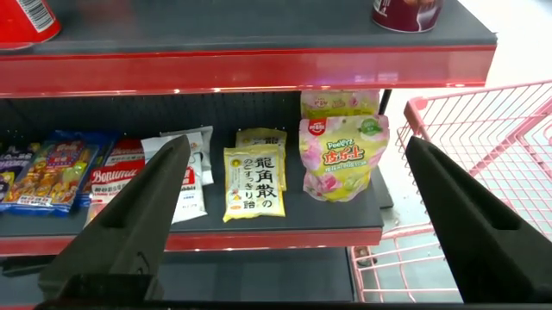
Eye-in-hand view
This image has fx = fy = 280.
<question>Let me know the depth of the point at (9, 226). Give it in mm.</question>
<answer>About 601 mm from the camera.</answer>
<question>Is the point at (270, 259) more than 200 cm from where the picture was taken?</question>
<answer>no</answer>
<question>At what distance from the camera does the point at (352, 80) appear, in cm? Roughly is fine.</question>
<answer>It's about 33 cm away.</answer>
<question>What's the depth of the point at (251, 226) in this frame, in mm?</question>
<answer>About 629 mm from the camera.</answer>
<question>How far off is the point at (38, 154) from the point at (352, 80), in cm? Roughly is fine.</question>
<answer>roughly 79 cm</answer>
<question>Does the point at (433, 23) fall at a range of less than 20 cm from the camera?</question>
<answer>no</answer>
